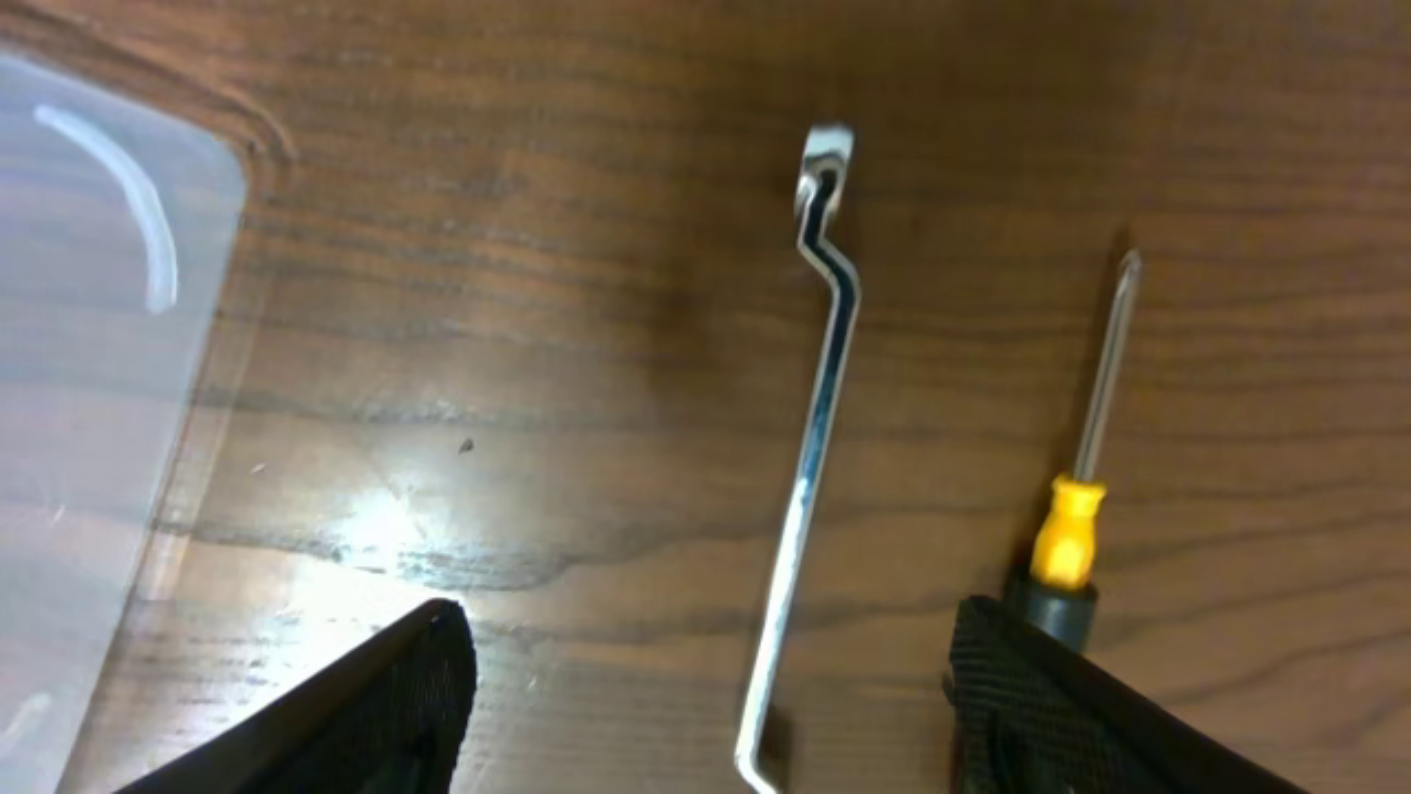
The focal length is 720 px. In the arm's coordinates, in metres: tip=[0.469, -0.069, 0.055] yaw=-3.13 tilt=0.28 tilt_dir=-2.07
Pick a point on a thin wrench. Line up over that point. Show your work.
Thin wrench: at (830, 140)
Spot straight below the gripper: (659, 498)
Error right in the image ≈ 0.035 m
Error up in the image ≈ 0.076 m
Image right, in the arm's axes = (cos(yaw), sin(yaw)) = (cos(-3.13), sin(-3.13)) = (-1.000, -0.012)
Image up, in the arm's axes = (-sin(yaw), cos(yaw)) = (0.012, -1.000)
Move = error right · image right + error up · image up = 0.035 · (-1.000, -0.012) + 0.076 · (0.012, -1.000) = (-0.034, -0.076) m
New position = tip + move = (0.469, -0.069) + (-0.034, -0.076) = (0.435, -0.145) m
Distance to move = √((-0.034)² + (-0.076)²) = 0.083 m
Already lined up (within 0.02 m)? 0.083 ≥ 0.02, so no
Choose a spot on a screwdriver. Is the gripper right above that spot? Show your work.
Screwdriver: at (1050, 592)
Spot straight below the gripper: (659, 498)
Error right in the image ≈ 0.086 m
Error up in the image ≈ -0.020 m
Image right, in the arm's axes = (cos(yaw), sin(yaw)) = (cos(-3.13), sin(-3.13)) = (-1.000, -0.012)
Image up, in the arm's axes = (-sin(yaw), cos(yaw)) = (0.012, -1.000)
Move = error right · image right + error up · image up = 0.086 · (-1.000, -0.012) + (-0.020) · (0.012, -1.000) = (-0.086, 0.019) m
New position = tip + move = (0.469, -0.069) + (-0.086, 0.019) = (0.383, -0.050) m
Distance to move = √((-0.086)² + 0.019²) = 0.088 m
Lined up (within 0.02 m)? 0.088 ≥ 0.02, so no
